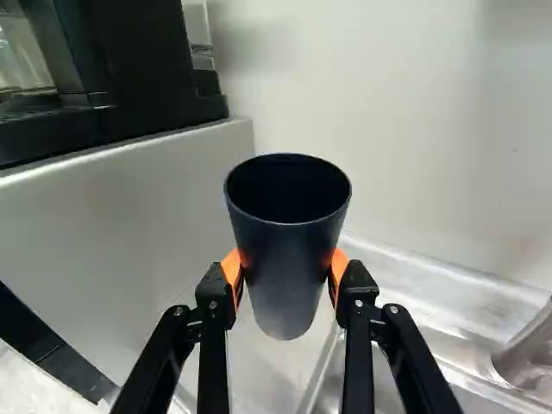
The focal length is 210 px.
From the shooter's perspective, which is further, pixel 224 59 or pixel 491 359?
pixel 224 59

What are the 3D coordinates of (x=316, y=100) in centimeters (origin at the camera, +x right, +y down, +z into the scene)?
(5.7, -20.1, 35.8)

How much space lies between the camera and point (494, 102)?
25.2 centimetres

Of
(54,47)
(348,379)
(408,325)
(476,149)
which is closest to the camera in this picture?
(348,379)

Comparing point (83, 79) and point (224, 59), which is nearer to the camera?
point (83, 79)

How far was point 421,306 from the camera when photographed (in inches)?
15.84

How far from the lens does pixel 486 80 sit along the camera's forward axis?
24.7 cm

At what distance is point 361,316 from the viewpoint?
0.378 feet

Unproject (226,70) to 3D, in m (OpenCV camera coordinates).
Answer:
(-0.115, -0.294, 0.414)

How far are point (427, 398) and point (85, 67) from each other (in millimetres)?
348

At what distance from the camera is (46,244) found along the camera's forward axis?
0.17m

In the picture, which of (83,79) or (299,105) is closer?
(83,79)

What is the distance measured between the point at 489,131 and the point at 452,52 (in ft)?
0.37

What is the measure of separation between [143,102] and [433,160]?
404mm

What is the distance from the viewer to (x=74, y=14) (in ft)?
0.58

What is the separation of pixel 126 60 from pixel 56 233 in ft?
0.61

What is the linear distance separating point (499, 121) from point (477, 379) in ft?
1.21

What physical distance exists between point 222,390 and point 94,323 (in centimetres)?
23.8

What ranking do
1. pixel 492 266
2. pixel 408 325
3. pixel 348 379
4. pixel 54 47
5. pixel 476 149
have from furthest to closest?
1. pixel 492 266
2. pixel 476 149
3. pixel 54 47
4. pixel 408 325
5. pixel 348 379

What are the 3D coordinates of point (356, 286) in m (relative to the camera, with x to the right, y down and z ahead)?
(0.043, 0.042, 0.120)

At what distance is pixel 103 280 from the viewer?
8.76 inches

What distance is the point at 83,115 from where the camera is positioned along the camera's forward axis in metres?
0.20

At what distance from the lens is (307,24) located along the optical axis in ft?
1.02
